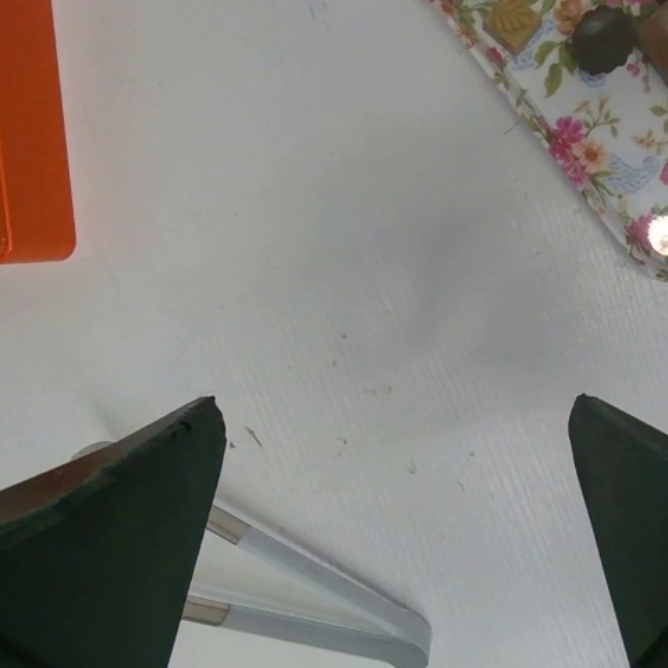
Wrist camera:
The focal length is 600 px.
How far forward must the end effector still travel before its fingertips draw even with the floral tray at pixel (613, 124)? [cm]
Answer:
roughly 19.2 cm
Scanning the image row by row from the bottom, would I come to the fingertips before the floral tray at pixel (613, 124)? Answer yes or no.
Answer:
yes
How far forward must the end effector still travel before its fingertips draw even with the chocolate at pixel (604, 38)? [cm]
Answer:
roughly 19.9 cm
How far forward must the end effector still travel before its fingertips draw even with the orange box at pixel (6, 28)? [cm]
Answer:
roughly 23.8 cm
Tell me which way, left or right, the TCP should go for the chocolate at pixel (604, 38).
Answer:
right
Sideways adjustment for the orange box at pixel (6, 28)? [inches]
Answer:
8.0 in to the left
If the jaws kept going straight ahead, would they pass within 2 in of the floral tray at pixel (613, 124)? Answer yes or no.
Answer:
no
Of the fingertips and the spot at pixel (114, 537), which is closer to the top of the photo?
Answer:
the fingertips
